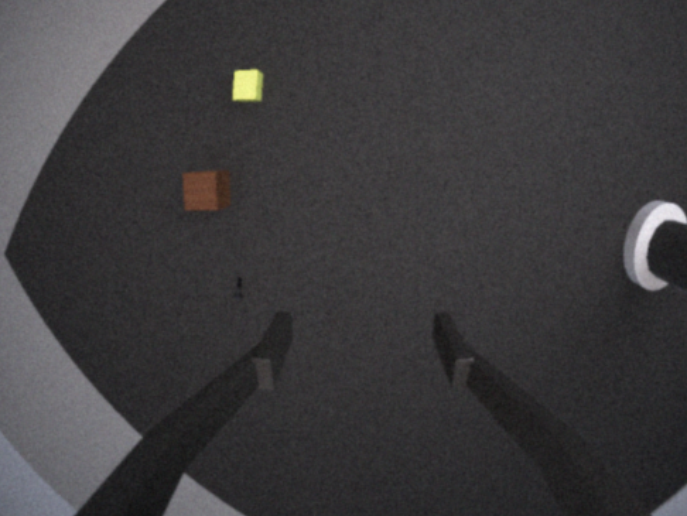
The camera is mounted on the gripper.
<question>Is the bolt @ (238, 290) farther from the camera than the cube @ (207, 190), or is it the other way around?</question>
<answer>The bolt.</answer>
<question>How far does the block @ (248, 86) lie from the point of view of this shot?</question>
<answer>229 mm.</answer>
<question>Which sits closer to the camera, the surface at (243, 231) or the surface at (142, 17), in this frame?</question>
<answer>The surface at (243, 231).</answer>
<question>nearer the camera? the surface at (482, 297) or the surface at (231, 478)</question>
<answer>The surface at (482, 297).</answer>
